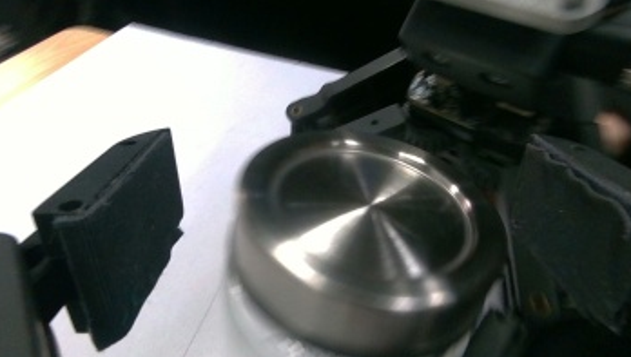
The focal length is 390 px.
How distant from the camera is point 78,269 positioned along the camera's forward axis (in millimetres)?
67

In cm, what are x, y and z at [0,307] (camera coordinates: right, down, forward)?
(-4.2, 1.7, 5.2)

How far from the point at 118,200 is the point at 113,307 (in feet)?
0.065

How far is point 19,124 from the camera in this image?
0.392 metres

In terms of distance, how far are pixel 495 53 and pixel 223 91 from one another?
0.397 metres

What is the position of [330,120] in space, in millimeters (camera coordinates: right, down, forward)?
(7, -24, 167)

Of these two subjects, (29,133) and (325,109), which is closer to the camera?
(325,109)

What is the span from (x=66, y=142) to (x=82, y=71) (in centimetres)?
13.3

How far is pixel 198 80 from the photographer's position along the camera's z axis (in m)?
0.475

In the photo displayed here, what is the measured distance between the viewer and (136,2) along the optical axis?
1070 mm

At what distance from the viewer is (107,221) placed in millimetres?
71

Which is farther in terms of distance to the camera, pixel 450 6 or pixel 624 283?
pixel 450 6

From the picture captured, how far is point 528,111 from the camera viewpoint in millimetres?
124

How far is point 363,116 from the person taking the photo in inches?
6.57

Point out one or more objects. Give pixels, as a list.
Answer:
- round brushed-steel lid [365,243]

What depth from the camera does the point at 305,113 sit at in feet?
0.542

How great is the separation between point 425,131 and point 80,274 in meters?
0.121
